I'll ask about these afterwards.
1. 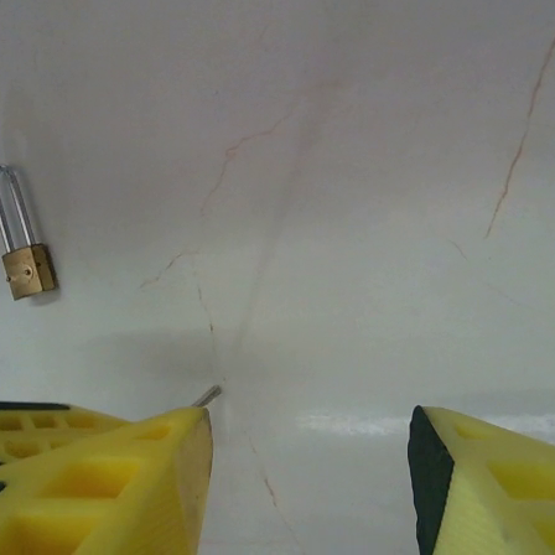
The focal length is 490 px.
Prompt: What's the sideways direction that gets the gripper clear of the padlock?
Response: right

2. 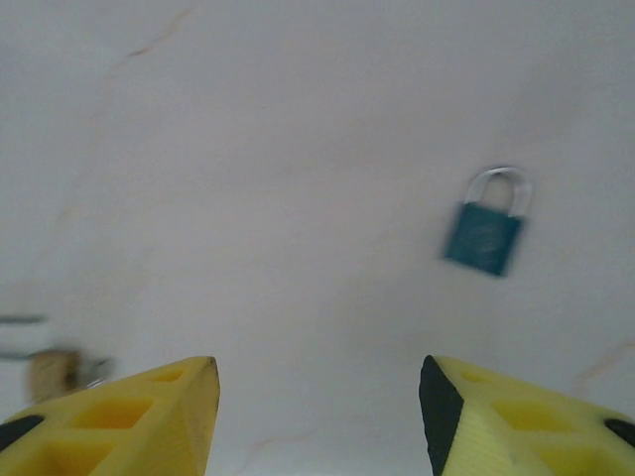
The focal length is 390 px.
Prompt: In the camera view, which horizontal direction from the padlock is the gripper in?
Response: left

